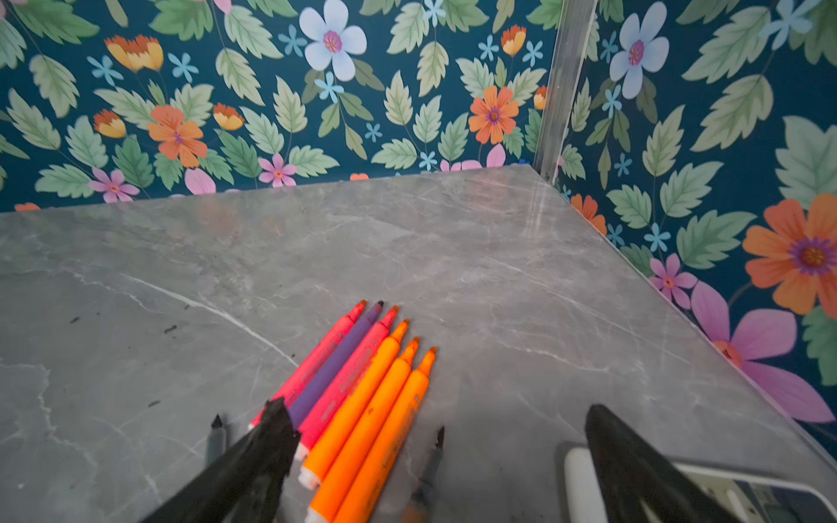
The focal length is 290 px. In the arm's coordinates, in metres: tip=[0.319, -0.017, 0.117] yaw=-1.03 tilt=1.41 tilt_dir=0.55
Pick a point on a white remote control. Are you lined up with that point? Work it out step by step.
White remote control: at (579, 480)
Going straight down, the gripper lands: below the image
Error right in the image ≈ 0.083 m
Error up in the image ≈ 0.022 m
Image right, in the arm's axes = (cos(yaw), sin(yaw)) = (cos(-1.03), sin(-1.03)) = (0.515, -0.857)
Image up, in the arm's axes = (-sin(yaw), cos(yaw)) = (0.857, 0.515)
Move = error right * image right + error up * image up = 0.083 * (0.515, -0.857) + 0.022 * (0.857, 0.515) = (0.062, -0.060) m
Target = tip + move = (0.319, -0.017) + (0.062, -0.060) = (0.381, -0.077) m
Length of the move = sqrt(0.062^2 + (-0.060)^2) = 0.086 m
Lined up (within 0.02 m)? 0.086 >= 0.02, so no
